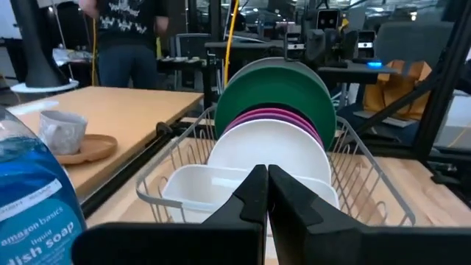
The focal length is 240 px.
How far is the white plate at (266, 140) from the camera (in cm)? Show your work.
Real size ~ 16.3 cm
Opposite edges: (219, 139), (326, 156)
Apparent size = sqrt((326 - 219)**2 + (156 - 139)**2) = 108 px
Depth = focal length * real size / apparent size = 240 * 16.3 / 108 = 36.2 cm
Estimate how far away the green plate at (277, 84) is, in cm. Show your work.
Real size ~ 22.5 cm
Opposite edges: (221, 95), (333, 109)
Apparent size = sqrt((333 - 221)**2 + (109 - 95)**2) = 113 px
Depth = focal length * real size / apparent size = 240 * 22.5 / 113 = 47.8 cm
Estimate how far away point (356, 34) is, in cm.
45.2
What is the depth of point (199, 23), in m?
3.02
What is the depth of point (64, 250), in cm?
26.5
